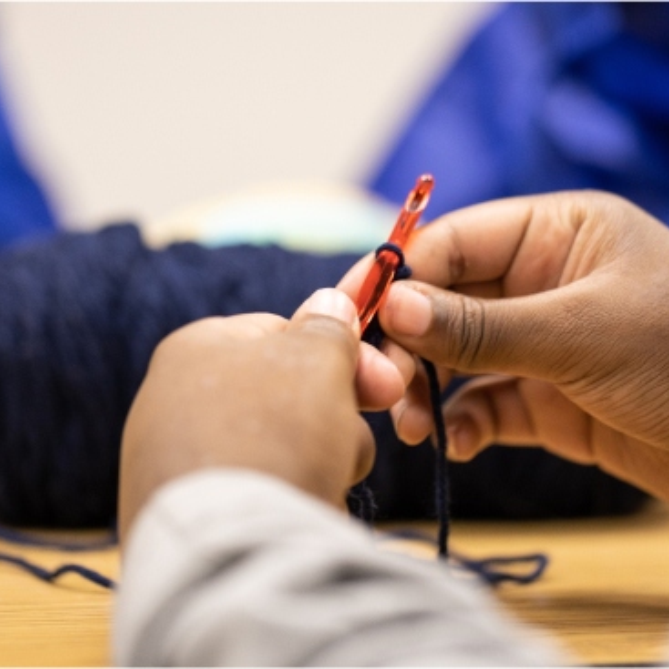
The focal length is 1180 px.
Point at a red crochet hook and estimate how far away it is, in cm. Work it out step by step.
Position in the image: (389, 256)
Edge pixels: (361, 332), (429, 175)
Apparent size = √((429 − 361)² + (332 − 175)²) = 171 px
Real size ≈ 5.2 cm
Distance from the camera = focal length × real size / apparent size = 1180 × 5.2 / 171 = 35.9 cm
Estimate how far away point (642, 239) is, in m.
0.38
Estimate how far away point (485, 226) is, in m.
0.40
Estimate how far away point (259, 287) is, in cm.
45.9
